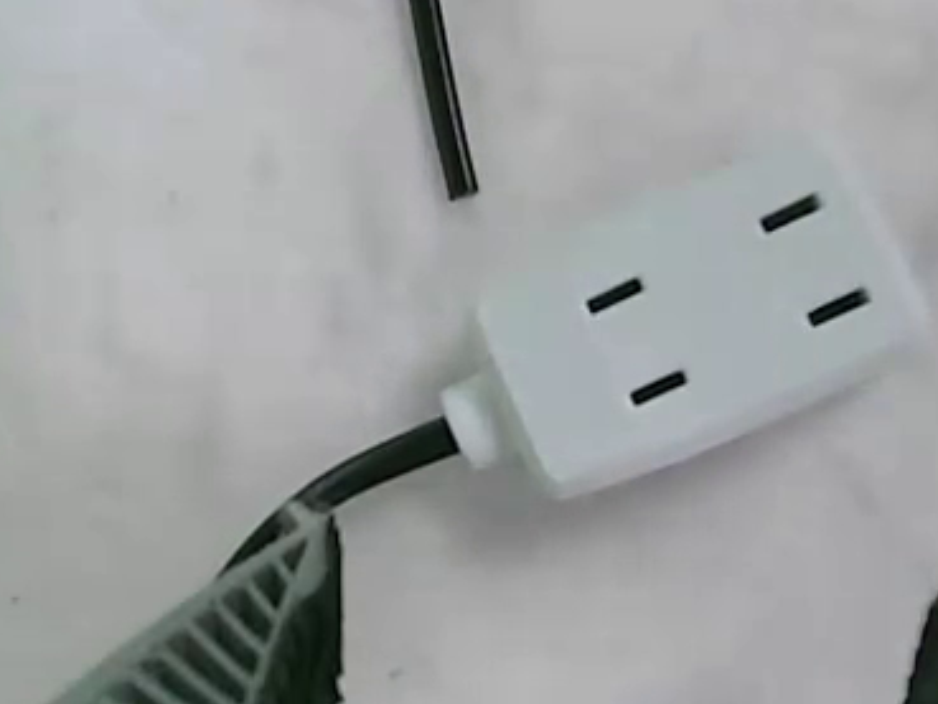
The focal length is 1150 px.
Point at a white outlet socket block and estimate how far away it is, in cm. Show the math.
Location: (697, 324)
Edges: (499, 398), (885, 233)
Apparent size = sqrt((885 - 499)^2 + (398 - 233)^2) = 420 px
Actual size ≈ 4.6 cm
Distance from the camera = focal length * actual size / apparent size = 1150 * 4.6 / 420 = 12.6 cm
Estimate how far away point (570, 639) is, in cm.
14.9
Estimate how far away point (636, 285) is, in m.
0.132
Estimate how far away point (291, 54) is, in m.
0.159
